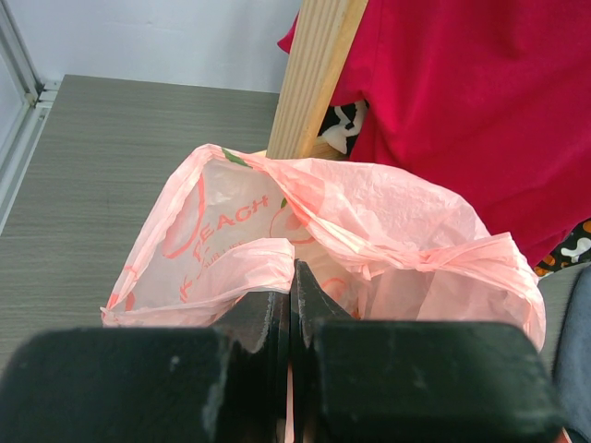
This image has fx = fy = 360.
> Judging from the image, how far is point (553, 335) from point (114, 281) in mm?
598 millimeters
> For this photo, is point (324, 201) or point (114, 281) closer to the camera?
point (324, 201)
> From this vantage point, how far off is point (553, 335) in mm?
513 millimeters
> Which is the more faraway one, point (172, 131) or point (21, 274)?
point (172, 131)
